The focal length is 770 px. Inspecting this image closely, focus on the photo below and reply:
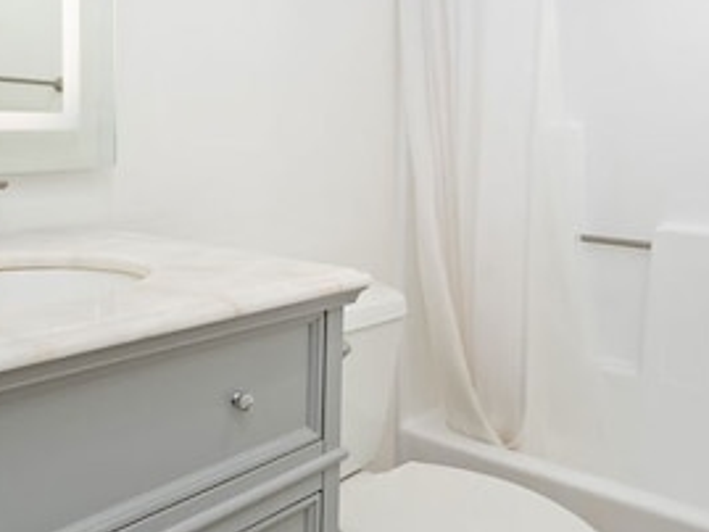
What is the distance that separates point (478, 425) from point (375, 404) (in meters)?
0.47

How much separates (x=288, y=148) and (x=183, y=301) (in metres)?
0.89

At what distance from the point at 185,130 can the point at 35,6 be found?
1.13ft

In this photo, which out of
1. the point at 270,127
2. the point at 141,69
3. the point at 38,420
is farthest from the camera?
the point at 270,127

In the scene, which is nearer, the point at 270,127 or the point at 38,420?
the point at 38,420

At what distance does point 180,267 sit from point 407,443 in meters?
1.10

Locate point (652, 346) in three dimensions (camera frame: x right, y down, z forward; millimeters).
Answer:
(889, 228, 2285)

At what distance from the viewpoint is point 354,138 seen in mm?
1851

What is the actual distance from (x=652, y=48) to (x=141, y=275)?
1.81 m

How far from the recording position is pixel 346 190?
73.0 inches

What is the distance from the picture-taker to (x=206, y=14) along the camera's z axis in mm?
1457

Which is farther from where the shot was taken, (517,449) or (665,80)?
(665,80)

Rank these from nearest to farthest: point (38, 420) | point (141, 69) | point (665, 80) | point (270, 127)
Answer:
point (38, 420), point (141, 69), point (270, 127), point (665, 80)

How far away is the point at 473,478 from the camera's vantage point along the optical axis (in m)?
1.56

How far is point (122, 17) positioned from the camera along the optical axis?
132 cm

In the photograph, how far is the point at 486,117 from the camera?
1754 millimetres

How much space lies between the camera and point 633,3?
7.41 feet

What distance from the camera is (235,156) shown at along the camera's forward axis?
5.17ft

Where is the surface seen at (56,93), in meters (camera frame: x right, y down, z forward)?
(-0.49, -0.29, 1.28)

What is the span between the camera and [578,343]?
181cm

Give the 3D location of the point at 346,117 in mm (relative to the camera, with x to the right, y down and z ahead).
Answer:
(-16, -364, 1819)

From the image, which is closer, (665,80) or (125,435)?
(125,435)

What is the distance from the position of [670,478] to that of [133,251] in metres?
1.73
